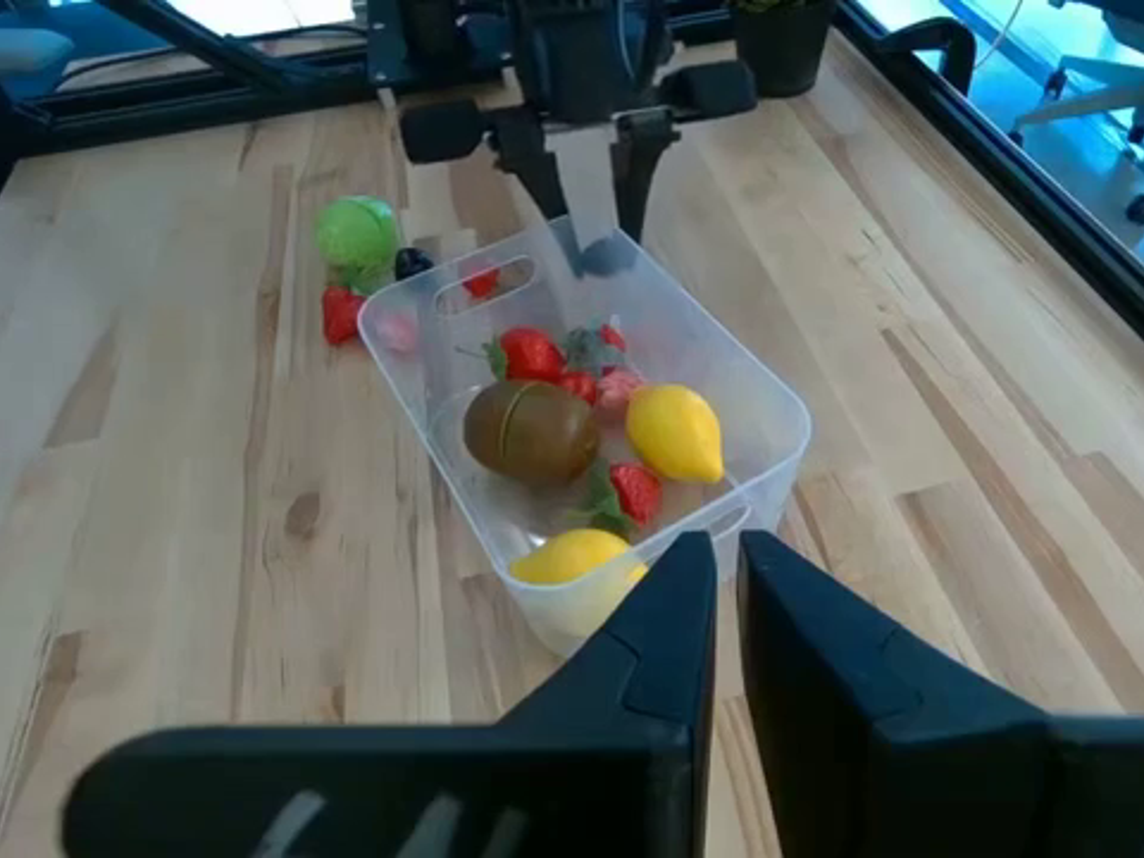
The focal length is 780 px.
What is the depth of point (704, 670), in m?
0.070
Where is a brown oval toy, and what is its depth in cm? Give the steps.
Location: (530, 427)
Opposite edges: (471, 406), (594, 457)
Size in pixels = √((594 - 471)² + (457 - 406)²) = 133 px
Actual size ≈ 6.3 cm
Distance = focal length · actual size / size in pixels = 780 · 6.3 / 133 = 36.9 cm
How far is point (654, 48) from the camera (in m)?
0.363
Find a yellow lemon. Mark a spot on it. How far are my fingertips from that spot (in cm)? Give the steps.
Where the fingertips would meet: at (734, 560), depth ≈ 10.9 cm
Yellow lemon: at (673, 420), depth ≈ 33.1 cm
Forward = object depth - fingertip depth = 33.1 - 10.9 = 22.2 cm
Right of the fingertips ≈ -0.4 cm
Down from the fingertips ≈ -2.2 cm
Distance = √(forward² + right² + down²) = √(22.2² + (-0.4)² + (-2.2)²) = 22.3 cm
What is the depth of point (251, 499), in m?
0.403
